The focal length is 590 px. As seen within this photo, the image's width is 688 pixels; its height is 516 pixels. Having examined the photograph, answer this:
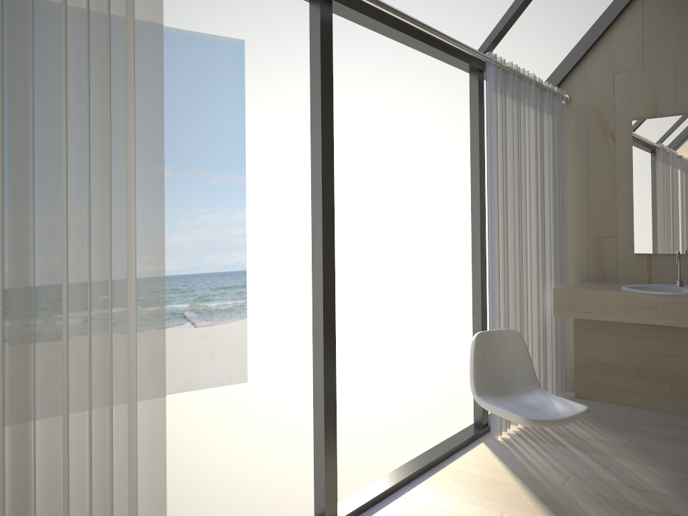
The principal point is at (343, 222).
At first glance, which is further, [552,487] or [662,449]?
[662,449]

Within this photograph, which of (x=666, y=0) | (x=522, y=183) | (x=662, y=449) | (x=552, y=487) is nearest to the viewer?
(x=552, y=487)

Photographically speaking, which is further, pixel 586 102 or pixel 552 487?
pixel 586 102

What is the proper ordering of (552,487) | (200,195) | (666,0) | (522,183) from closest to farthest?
(552,487) → (522,183) → (666,0) → (200,195)

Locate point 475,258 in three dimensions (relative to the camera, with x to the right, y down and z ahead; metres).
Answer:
(0.74, 0.20, 3.37)

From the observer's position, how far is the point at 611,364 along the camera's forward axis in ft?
12.7

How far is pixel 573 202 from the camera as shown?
13.6 feet

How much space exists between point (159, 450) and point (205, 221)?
11888 millimetres

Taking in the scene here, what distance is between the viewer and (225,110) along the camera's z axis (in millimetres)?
13404

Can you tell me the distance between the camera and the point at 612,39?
400cm

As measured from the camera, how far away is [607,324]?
12.8 feet

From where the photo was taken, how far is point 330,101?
7.60ft

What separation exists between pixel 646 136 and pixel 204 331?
1091 cm

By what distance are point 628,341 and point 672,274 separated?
51 cm

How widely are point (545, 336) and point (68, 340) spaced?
122 inches

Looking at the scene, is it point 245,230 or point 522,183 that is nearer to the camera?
point 522,183

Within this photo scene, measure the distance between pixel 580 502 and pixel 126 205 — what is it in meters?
2.20

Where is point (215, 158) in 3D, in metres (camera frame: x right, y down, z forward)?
(-2.87, -1.41, 13.27)

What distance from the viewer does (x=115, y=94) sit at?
1.50 meters

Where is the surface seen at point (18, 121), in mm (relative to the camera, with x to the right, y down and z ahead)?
(-714, -220, 1304)

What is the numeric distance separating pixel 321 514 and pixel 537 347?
1891 mm

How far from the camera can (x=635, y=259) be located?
391cm

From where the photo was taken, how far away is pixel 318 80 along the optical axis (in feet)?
7.48
